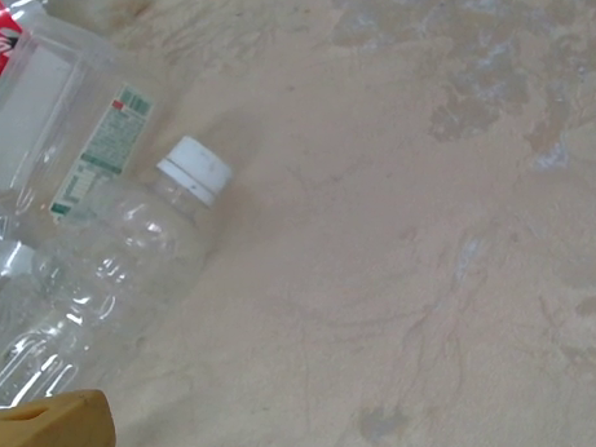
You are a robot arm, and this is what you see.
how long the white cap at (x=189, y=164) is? around 2.9 cm
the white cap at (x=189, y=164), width around 2.1 cm
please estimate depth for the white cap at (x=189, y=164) around 23.7 cm
